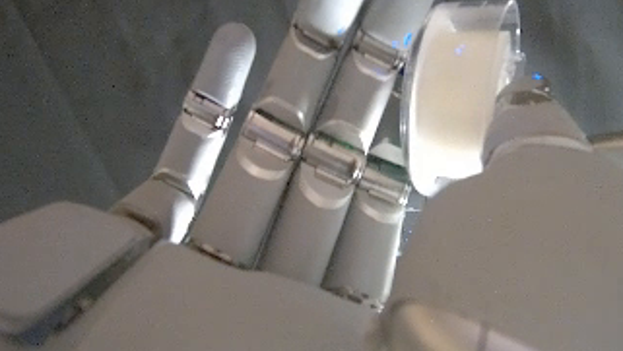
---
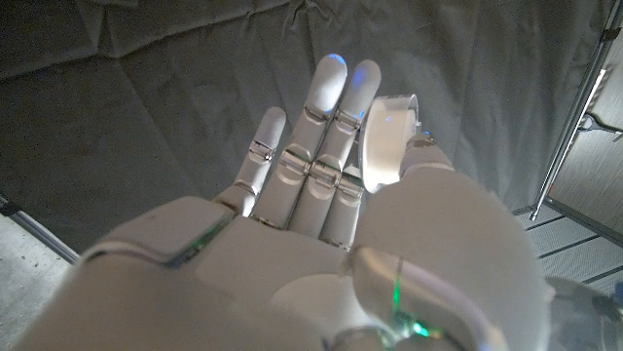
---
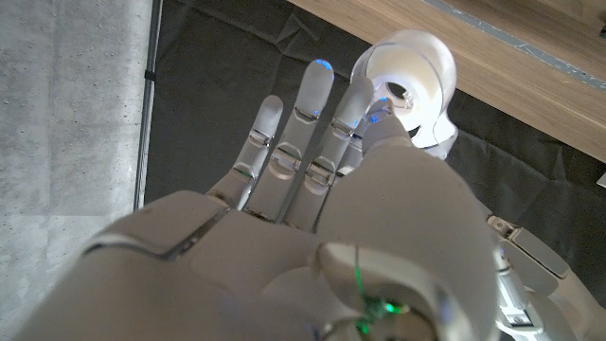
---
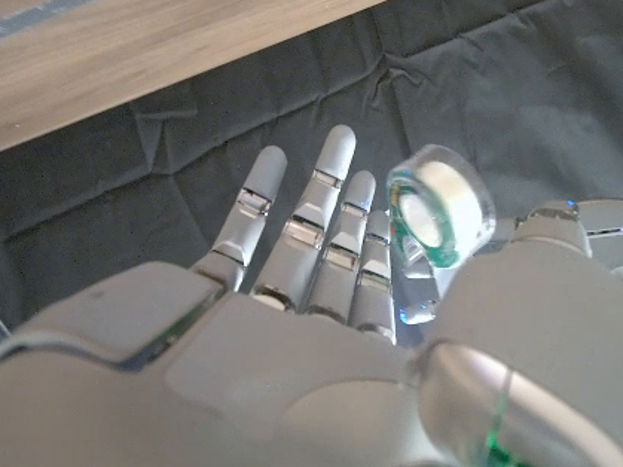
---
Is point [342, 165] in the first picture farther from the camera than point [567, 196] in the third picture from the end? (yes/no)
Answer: No.
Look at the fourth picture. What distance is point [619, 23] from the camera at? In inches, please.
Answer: 19.2 inches.
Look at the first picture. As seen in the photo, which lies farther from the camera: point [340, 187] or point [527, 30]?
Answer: Point [527, 30].
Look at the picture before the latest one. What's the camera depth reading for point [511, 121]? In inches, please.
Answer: 21.5 inches.
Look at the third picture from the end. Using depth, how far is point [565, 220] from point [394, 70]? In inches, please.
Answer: 85.6 inches.
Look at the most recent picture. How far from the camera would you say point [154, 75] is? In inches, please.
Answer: 17.3 inches.
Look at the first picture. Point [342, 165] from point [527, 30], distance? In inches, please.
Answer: 22.0 inches.
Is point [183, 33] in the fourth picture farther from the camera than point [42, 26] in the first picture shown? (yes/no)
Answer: No.
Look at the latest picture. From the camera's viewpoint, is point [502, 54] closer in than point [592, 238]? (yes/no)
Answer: No.
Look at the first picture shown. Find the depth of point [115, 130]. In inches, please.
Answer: 22.2 inches.
